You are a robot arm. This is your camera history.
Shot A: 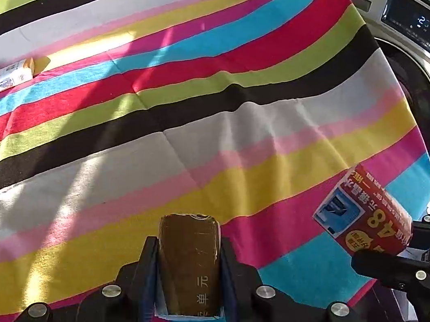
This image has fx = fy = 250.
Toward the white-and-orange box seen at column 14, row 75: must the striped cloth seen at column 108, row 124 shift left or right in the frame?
left
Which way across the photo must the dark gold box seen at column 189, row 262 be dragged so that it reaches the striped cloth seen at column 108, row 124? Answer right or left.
left
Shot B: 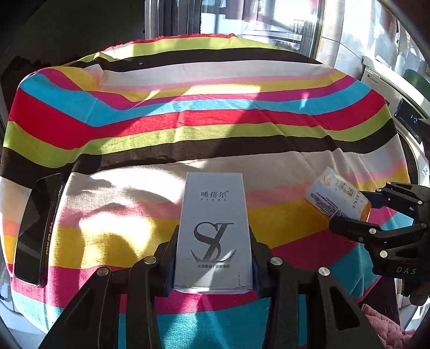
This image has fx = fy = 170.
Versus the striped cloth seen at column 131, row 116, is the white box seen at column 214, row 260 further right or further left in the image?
right
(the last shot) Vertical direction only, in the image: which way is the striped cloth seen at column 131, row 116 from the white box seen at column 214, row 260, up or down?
up
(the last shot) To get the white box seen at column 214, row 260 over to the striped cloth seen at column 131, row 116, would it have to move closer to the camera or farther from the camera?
farther
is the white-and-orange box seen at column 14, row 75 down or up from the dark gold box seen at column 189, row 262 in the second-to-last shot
up
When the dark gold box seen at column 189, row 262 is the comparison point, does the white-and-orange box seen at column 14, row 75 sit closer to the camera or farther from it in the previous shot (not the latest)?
farther
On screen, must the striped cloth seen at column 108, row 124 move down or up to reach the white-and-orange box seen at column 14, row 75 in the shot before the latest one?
up
